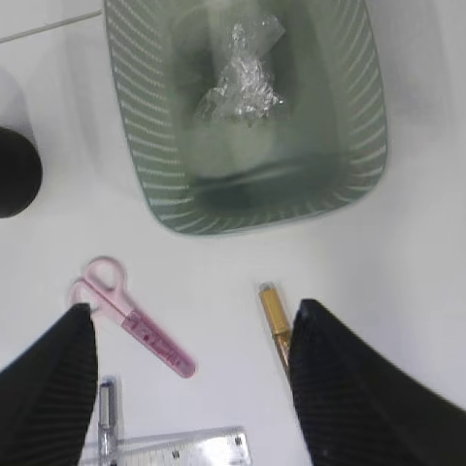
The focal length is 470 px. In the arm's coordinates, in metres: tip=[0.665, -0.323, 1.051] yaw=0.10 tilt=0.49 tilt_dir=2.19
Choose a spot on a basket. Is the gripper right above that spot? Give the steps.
Basket: pixel (163, 184)
Going straight down, the gripper lands at: (267, 245)
Gap right in the picture ~ -0.068 m
Gap up in the picture ~ 0.045 m
Picture right, in the arm's axes = (cos(yaw), sin(yaw)) = (cos(0.10), sin(0.10)) = (0.995, 0.100)
Picture up, in the arm's axes = (-sin(yaw), cos(yaw)) = (-0.100, 0.995)
Move = gap right * picture right + gap up * picture up = -0.068 * (0.995, 0.100) + 0.045 * (-0.100, 0.995) = (-0.072, 0.038) m
New position = tip + move = (0.665, -0.323) + (-0.072, 0.038) = (0.593, -0.285) m
Distance to move = sqrt((-0.072)**2 + 0.038**2) = 0.081 m
Lined up (within 0.02 m)? 0.081 >= 0.02, so no
